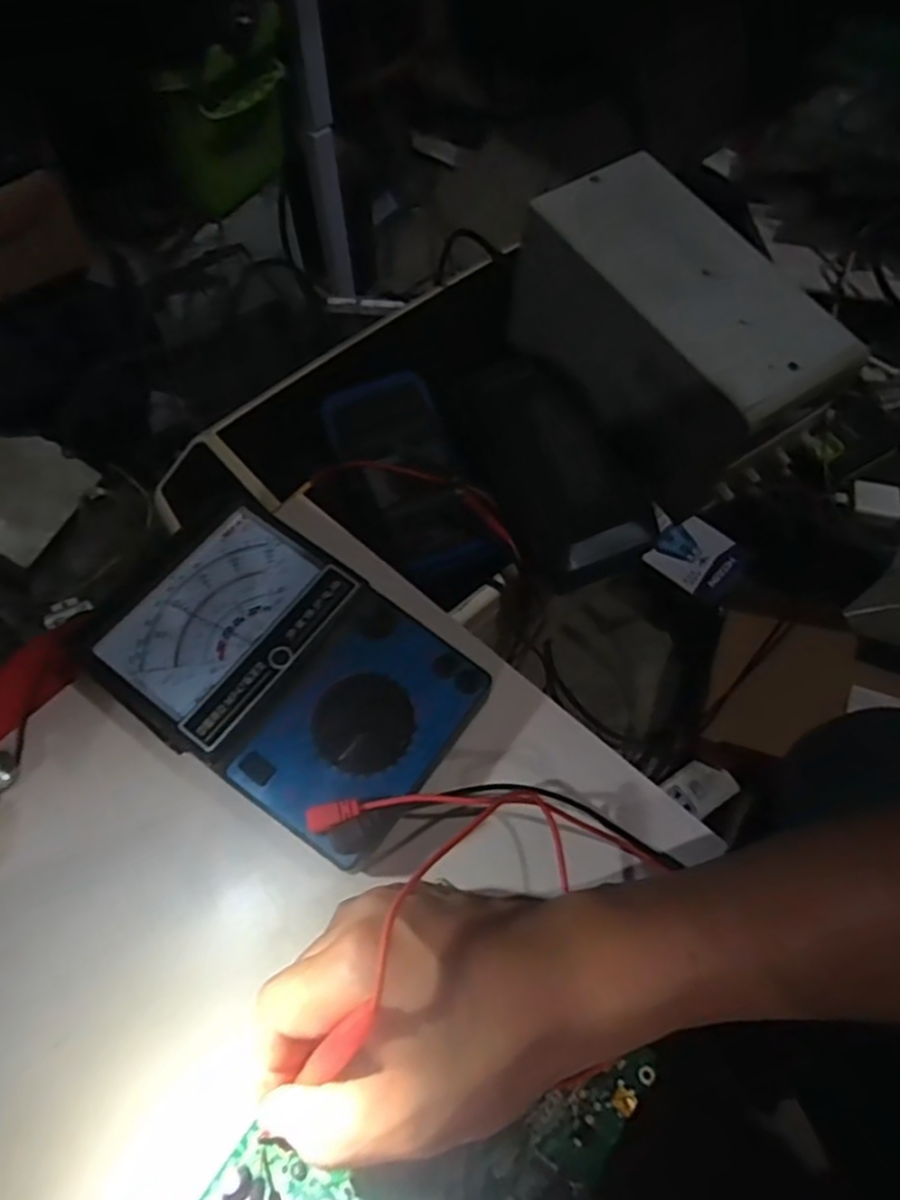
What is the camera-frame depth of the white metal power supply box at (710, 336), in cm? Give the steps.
Edges: (547, 192), (766, 440)
Real size across the line of sight: about 27.2 cm
Size in pixels = sqrt((766 - 547)^2 + (440 - 192)^2) = 331 px
Focal length: about 700 px
Depth = focal length * real size / size in pixels = 700 * 27.2 / 331 = 57.5 cm
